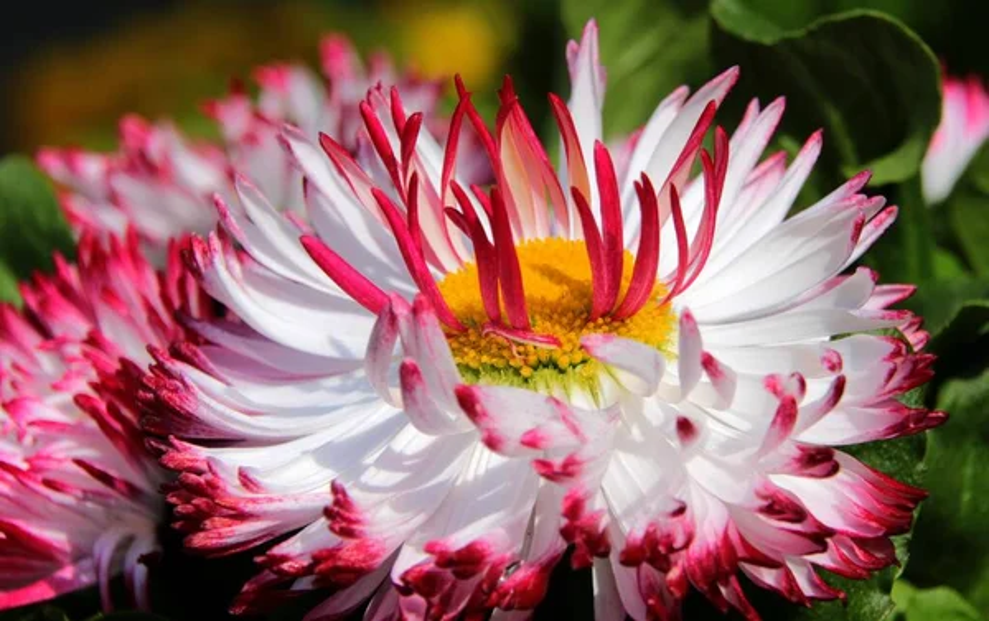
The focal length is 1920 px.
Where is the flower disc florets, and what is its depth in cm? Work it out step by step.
Location: (548, 318)
Edges: (449, 333), (670, 308)
Apparent size = sqrt((670 - 449)**2 + (333 - 308)**2) = 222 px
Real size ~ 1.3 cm
Depth = focal length * real size / apparent size = 1920 * 1.3 / 222 = 11.2 cm
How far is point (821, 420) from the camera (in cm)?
10.0
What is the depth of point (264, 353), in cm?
11.2
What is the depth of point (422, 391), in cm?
9.8
